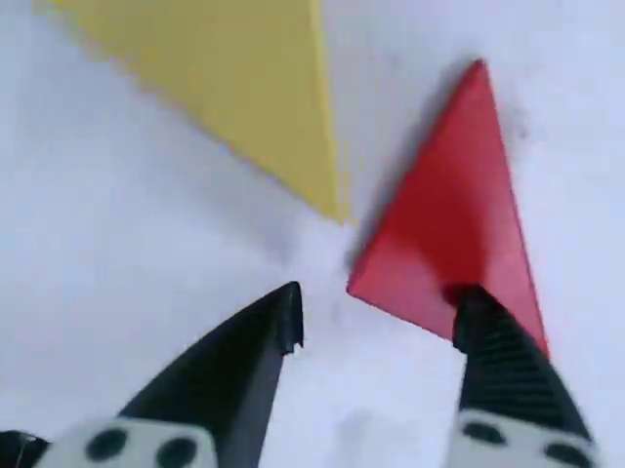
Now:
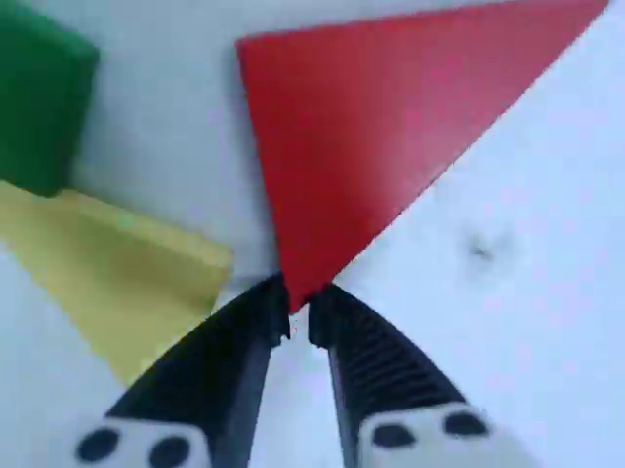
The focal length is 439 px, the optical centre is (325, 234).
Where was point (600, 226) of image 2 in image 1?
out of view
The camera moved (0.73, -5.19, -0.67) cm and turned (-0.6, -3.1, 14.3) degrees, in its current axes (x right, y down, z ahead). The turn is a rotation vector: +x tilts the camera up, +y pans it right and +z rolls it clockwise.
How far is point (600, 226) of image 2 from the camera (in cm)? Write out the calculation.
In image 1: out of view, so can't triangulate
Depth ≈ 12.2 cm
